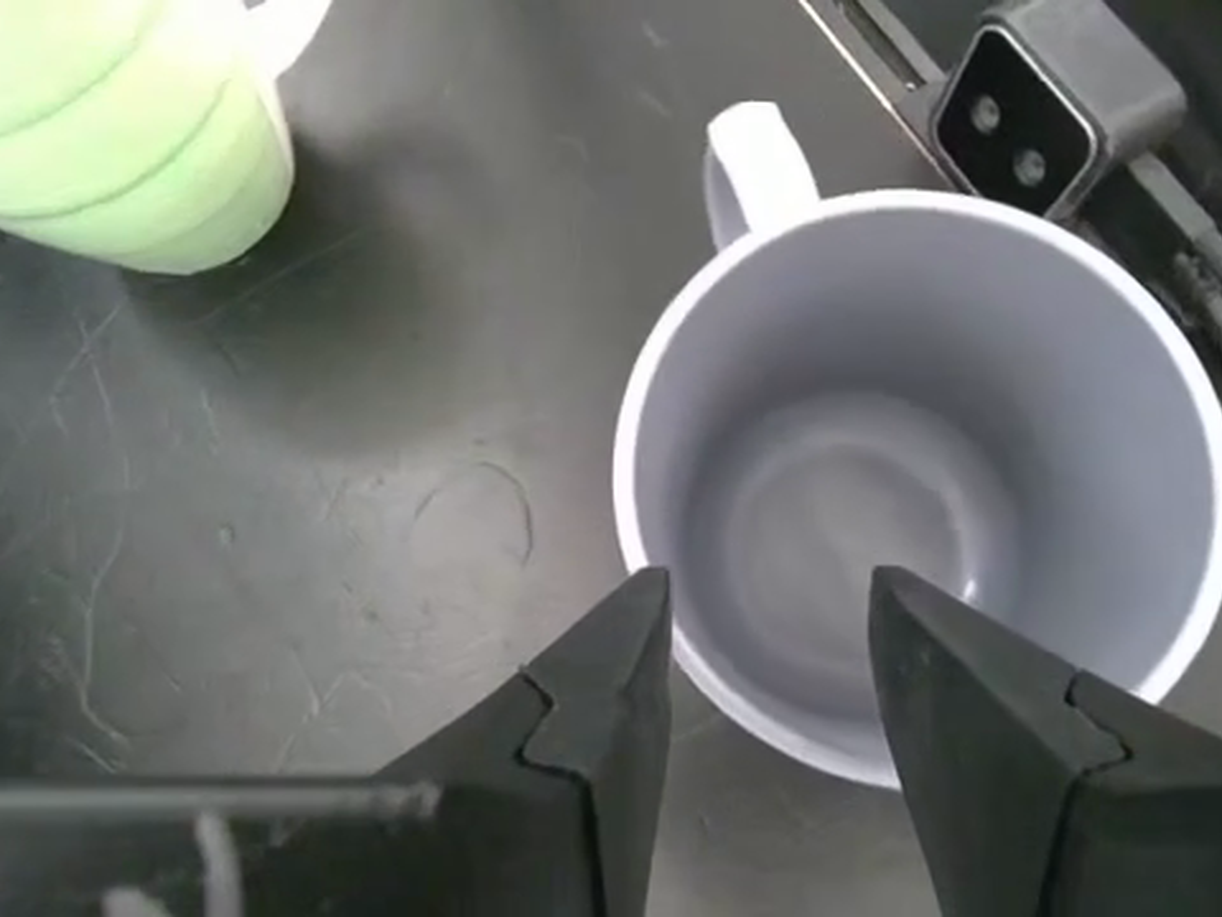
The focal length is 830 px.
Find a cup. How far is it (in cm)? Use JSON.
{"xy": [922, 403], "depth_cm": 18.6}
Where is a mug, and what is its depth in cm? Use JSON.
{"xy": [85, 123], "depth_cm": 15.7}
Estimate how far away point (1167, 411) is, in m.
0.120
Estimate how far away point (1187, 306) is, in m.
0.195
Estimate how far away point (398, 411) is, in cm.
21.6
